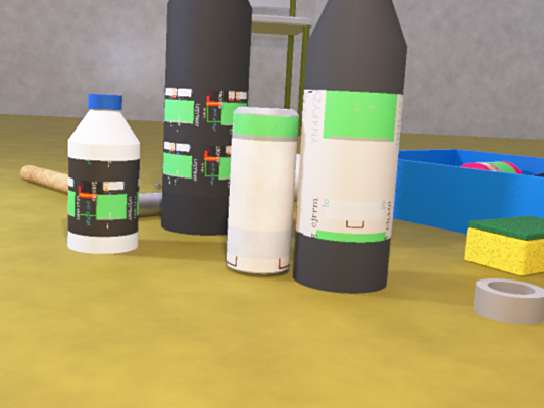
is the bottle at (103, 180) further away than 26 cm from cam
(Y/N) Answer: Y
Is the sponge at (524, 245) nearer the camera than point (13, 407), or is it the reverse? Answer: Of the sponge at (524, 245) and point (13, 407), nearest the camera position is point (13, 407).
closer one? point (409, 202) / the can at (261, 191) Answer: Between point (409, 202) and the can at (261, 191), the one closer to the camera is the can at (261, 191).
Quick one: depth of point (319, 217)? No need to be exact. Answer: Point (319, 217) has a depth from the camera of 49 cm.
